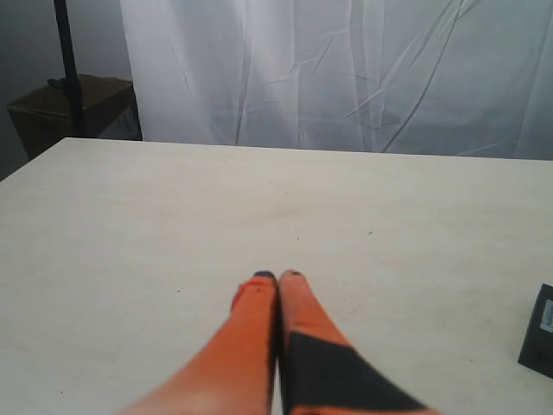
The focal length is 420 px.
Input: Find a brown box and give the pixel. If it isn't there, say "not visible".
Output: <45, 101>
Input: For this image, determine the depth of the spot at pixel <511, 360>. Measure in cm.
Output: 33.7 cm
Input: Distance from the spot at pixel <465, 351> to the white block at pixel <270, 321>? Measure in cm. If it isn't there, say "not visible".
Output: not visible
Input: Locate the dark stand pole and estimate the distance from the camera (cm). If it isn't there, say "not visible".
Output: <68, 65>, 75.5 cm
